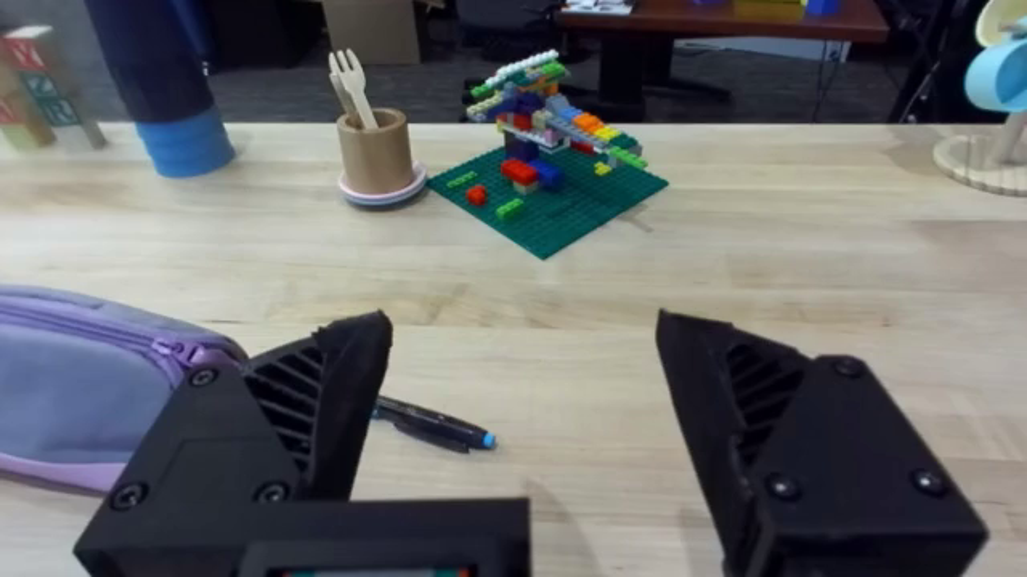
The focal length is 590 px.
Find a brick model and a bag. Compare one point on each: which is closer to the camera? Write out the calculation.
Brick model: at (546, 145), depth ≈ 50.2 cm
Bag: at (81, 385), depth ≈ 28.5 cm
Depths: 28.5 < 50.2
Closer to the camera: bag
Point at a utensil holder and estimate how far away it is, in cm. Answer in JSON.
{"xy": [374, 151], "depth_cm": 48.8}
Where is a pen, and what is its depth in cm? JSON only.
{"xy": [429, 425], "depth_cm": 33.3}
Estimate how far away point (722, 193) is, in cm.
52.6
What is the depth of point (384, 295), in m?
0.43
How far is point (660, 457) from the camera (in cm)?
32.3
